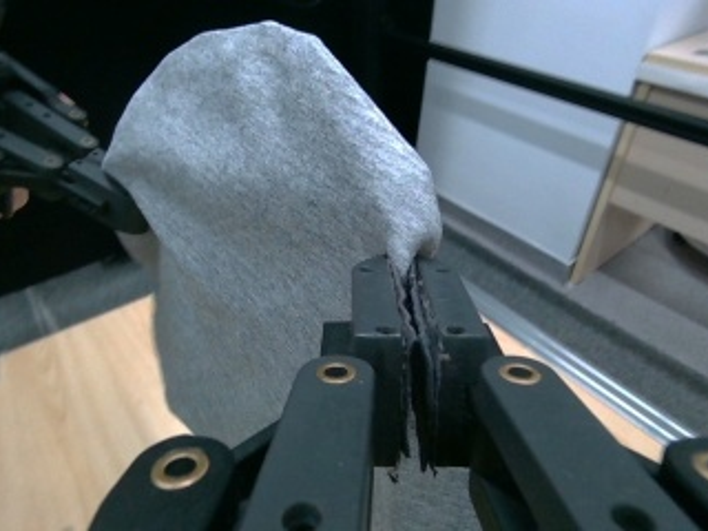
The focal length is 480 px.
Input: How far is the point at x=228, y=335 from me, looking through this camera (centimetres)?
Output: Roughly 21 cm
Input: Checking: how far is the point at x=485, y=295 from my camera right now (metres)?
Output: Roughly 1.56 m
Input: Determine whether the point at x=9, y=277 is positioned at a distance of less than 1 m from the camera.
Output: No
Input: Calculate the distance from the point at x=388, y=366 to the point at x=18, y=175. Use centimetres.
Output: Roughly 21 cm
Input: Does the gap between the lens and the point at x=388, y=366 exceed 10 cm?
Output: No
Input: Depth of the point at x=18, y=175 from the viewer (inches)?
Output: Roughly 8 in
